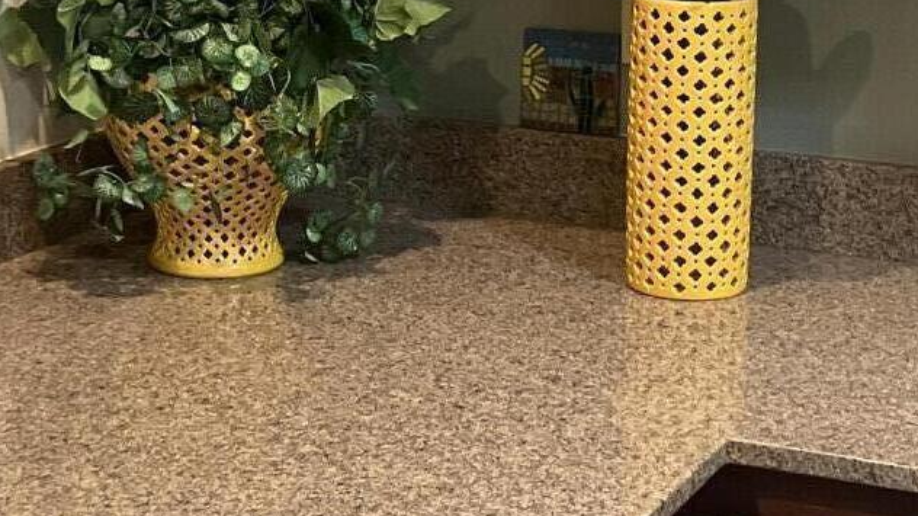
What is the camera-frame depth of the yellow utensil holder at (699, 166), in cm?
232.8
